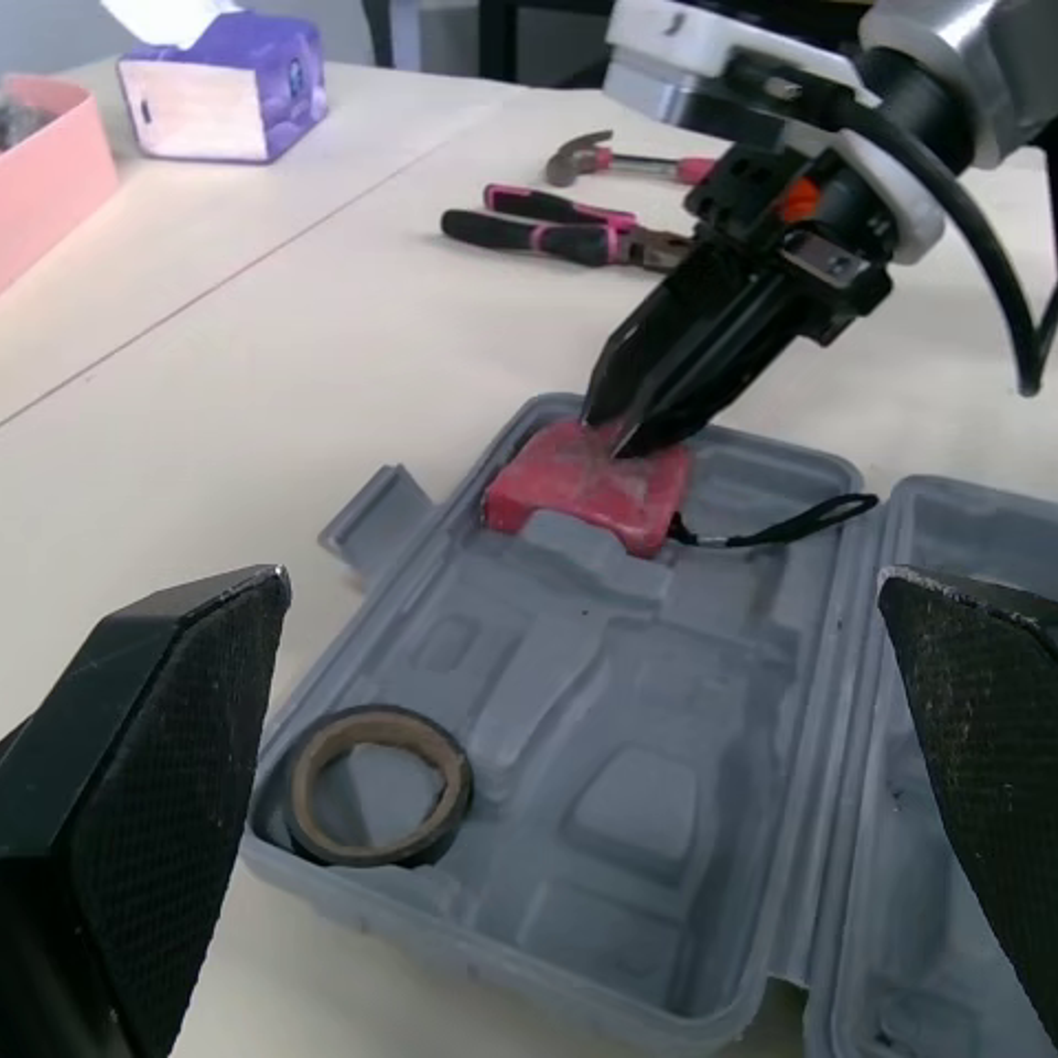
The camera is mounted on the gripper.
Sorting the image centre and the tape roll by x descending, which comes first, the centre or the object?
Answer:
the centre
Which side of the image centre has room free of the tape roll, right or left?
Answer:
right
